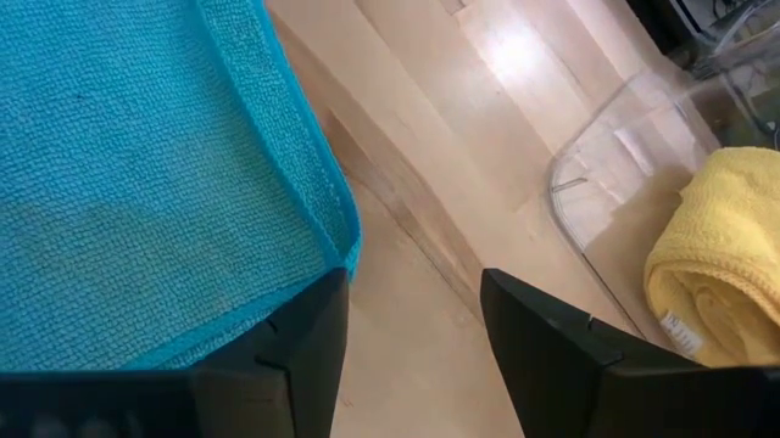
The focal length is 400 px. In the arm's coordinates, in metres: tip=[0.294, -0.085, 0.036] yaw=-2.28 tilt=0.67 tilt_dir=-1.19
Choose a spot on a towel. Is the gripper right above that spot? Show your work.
Towel: pixel (713, 260)
Going straight down, the gripper lands at: (370, 291)
Gap right in the image: about 0.149 m
Gap up in the image: about 0.013 m
Image right, in the arm's axes = (cos(yaw), sin(yaw)) = (cos(-2.28), sin(-2.28)) = (-0.651, -0.759)
Image up, in the arm's axes = (-sin(yaw), cos(yaw)) = (0.759, -0.651)
Move = gap right * image right + gap up * image up = 0.149 * (-0.651, -0.759) + 0.013 * (0.759, -0.651) = (-0.087, -0.122) m
Target = tip + move = (0.294, -0.085) + (-0.087, -0.122) = (0.207, -0.207) m
Distance to move = sqrt((-0.087)^2 + (-0.122)^2) = 0.150 m
Lined up (within 0.02 m)? 0.150 >= 0.02, so no
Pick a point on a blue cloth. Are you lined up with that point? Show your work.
Blue cloth: pixel (179, 214)
Going straight down, the gripper lands at: (370, 291)
Gap right in the image: about -0.069 m
Gap up in the image: about 0.024 m
Image right, in the arm's axes = (cos(yaw), sin(yaw)) = (cos(-2.28), sin(-2.28)) = (-0.651, -0.759)
Image up, in the arm's axes = (-sin(yaw), cos(yaw)) = (0.759, -0.651)
Move = gap right * image right + gap up * image up = -0.069 * (-0.651, -0.759) + 0.024 * (0.759, -0.651) = (0.063, 0.037) m
Target = tip + move = (0.294, -0.085) + (0.063, 0.037) = (0.357, -0.048) m
Distance to move = sqrt(0.063^2 + 0.037^2) = 0.073 m
Lined up (within 0.02 m)? 0.073 >= 0.02, so no
